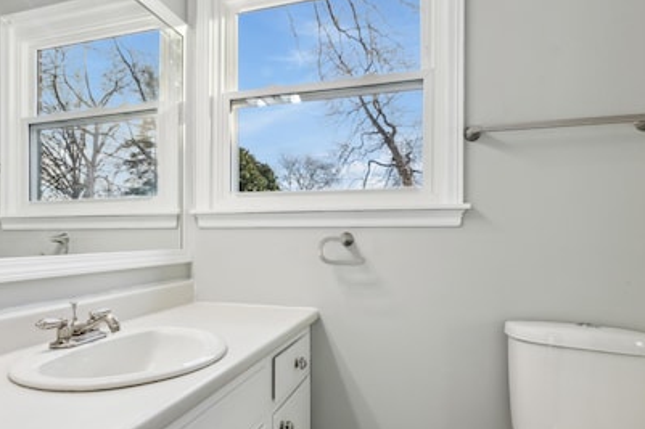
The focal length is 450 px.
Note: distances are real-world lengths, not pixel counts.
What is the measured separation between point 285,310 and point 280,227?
32 cm

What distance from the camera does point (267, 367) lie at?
1.22m

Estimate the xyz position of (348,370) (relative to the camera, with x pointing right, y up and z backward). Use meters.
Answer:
(0.09, -0.57, -1.65)

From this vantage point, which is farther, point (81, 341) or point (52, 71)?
point (52, 71)

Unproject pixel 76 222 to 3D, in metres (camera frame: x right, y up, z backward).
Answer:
(-0.77, -0.03, -1.34)

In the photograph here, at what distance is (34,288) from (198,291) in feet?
2.41

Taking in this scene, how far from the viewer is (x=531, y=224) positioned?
1.53 meters

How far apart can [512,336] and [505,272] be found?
22 cm

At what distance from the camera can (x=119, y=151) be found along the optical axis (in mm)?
1541

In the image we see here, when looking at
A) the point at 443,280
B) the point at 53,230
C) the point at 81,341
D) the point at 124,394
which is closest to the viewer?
the point at 124,394

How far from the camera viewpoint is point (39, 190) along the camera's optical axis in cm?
122

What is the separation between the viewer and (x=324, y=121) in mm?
1789

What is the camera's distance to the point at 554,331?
136cm

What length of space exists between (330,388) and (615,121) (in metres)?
1.25

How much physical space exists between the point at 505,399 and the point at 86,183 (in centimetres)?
155

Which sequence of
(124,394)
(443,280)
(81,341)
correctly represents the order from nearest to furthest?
(124,394) < (81,341) < (443,280)

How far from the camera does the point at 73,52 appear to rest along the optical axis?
1.36 meters

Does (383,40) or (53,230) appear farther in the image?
(383,40)

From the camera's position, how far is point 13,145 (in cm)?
114

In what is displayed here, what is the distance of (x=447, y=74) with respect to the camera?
5.31 ft

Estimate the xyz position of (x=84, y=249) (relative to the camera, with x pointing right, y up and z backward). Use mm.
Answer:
(-753, -112, -1344)

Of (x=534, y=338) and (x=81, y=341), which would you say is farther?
(x=534, y=338)

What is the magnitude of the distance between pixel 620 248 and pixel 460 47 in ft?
2.64
